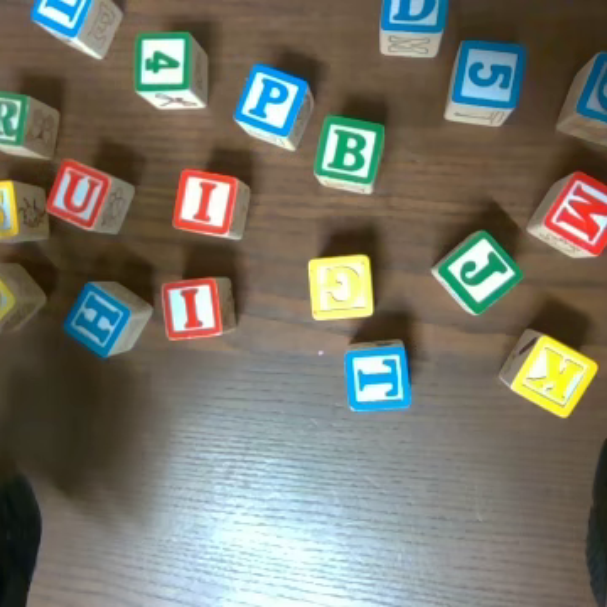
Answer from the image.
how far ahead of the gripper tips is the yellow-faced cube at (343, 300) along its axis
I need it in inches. Approximately 6.8 inches
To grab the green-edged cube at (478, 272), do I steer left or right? Right
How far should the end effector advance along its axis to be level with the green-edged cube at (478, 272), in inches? Approximately 6.7 inches
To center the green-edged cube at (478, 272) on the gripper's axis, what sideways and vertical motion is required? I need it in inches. Right by 3.3 inches and down by 1.0 inches
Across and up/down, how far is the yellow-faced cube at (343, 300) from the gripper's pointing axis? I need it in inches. Right by 0.8 inches and down by 1.6 inches
